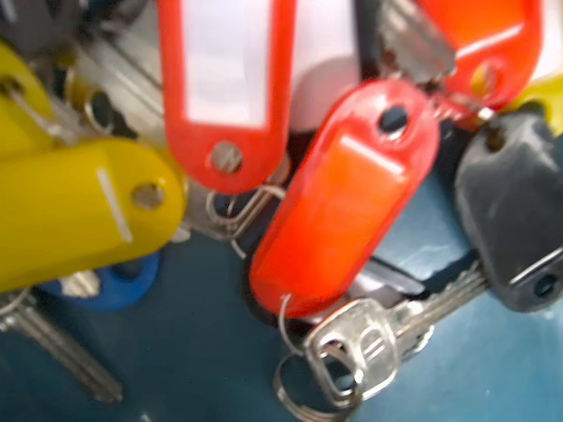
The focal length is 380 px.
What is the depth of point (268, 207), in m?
0.079
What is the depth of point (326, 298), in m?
0.079
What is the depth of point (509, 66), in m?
0.067
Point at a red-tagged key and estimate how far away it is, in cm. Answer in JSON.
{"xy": [368, 163], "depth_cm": 6.4}
